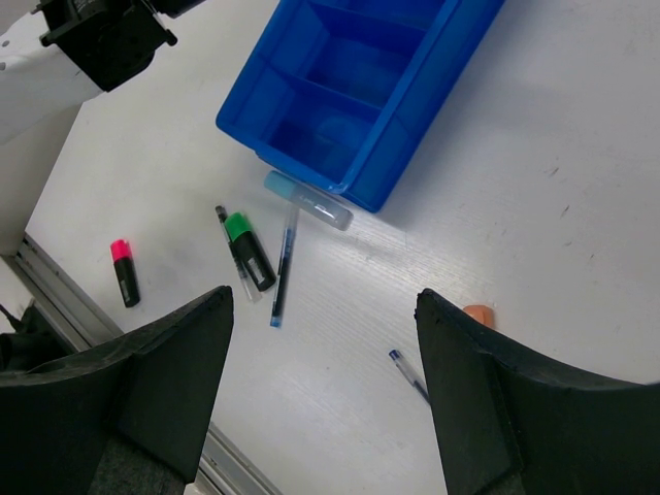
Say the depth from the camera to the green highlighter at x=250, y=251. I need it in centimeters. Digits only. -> 48.1
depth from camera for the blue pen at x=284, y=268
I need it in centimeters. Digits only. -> 46.6
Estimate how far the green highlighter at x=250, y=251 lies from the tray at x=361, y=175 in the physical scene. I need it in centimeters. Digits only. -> 18.3
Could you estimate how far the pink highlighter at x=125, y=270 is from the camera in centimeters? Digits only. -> 58.7
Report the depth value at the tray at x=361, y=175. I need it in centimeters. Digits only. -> 36.8
